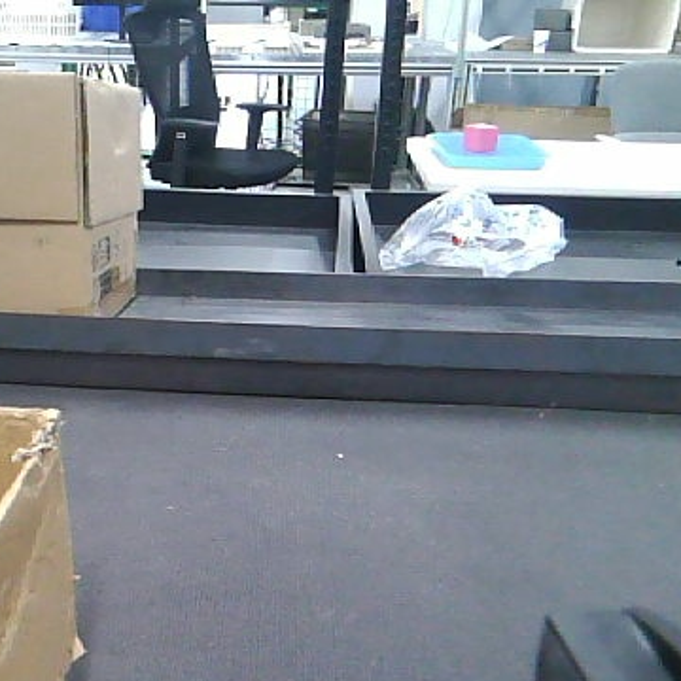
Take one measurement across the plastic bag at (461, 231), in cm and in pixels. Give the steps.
Actual span ≈ 27.7 cm
Edges: (397, 228), (567, 237)
Span in pixels = √((567 − 397)² + (237 − 228)²) = 170 px
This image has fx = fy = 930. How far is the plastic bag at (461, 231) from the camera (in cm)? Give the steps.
Depth = focal length × actual span / span in pixels = 930 × 27.7 / 170 = 151.5 cm
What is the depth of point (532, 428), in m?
0.847
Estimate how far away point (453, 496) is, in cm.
74.4
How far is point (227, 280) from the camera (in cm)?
115.9
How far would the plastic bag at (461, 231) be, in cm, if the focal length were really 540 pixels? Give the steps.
Depth = focal length × actual span / span in pixels = 540 × 27.7 / 170 = 88.0 cm
